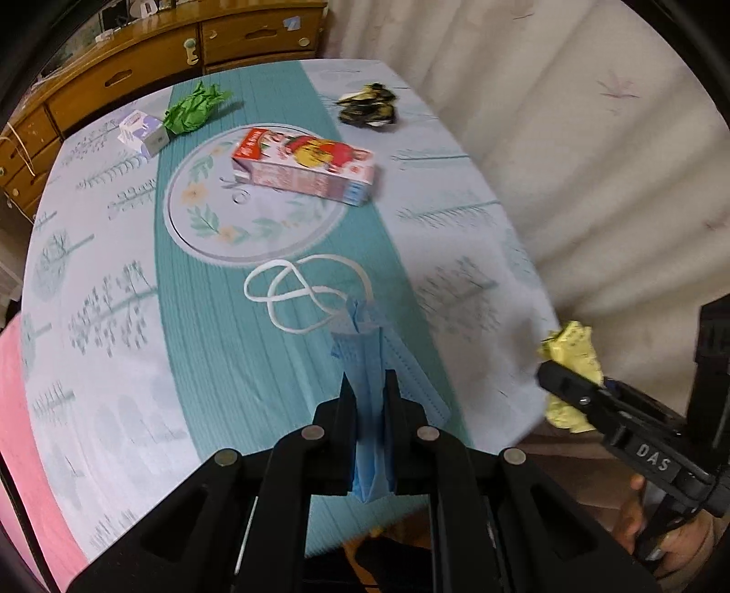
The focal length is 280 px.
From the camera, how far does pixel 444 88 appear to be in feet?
1.129

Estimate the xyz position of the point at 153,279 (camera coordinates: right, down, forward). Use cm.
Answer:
(-18.9, -2.5, 20.1)

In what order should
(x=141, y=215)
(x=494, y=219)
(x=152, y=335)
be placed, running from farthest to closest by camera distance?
(x=494, y=219), (x=141, y=215), (x=152, y=335)

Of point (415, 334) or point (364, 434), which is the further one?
point (415, 334)

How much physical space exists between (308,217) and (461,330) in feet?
0.597

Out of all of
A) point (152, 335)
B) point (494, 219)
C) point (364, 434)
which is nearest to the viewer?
point (364, 434)

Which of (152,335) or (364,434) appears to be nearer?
(364,434)

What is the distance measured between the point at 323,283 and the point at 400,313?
0.238ft

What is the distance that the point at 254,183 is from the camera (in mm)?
247

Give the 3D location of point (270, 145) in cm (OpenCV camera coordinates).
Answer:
(-8.8, -15.4, 22.5)

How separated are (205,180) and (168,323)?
15.3 cm

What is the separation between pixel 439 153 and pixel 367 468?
37.0 centimetres

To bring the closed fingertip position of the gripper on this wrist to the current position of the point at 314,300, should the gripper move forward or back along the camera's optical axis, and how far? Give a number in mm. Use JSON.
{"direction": "forward", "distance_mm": 102}

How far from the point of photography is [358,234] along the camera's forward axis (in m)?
0.261

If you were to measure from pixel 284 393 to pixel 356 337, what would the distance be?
4.86 inches

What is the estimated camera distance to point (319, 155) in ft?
0.758

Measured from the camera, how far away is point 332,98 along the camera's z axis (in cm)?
32.1

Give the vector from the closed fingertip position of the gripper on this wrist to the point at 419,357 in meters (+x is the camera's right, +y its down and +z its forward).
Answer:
(0.050, 0.009, 0.110)

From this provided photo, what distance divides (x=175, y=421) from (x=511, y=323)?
0.337 meters

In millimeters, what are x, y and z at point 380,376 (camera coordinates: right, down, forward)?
(7, 27, 109)

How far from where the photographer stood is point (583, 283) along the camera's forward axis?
0.280m

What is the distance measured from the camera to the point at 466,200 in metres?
0.312

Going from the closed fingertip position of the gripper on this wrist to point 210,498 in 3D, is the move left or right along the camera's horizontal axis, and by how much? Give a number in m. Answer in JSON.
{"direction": "left", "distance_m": 0.035}

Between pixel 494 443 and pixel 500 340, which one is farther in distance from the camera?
pixel 500 340

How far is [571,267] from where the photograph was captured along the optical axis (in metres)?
0.288

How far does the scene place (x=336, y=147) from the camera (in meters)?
0.239

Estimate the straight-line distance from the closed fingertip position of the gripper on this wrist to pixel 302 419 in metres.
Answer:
0.101
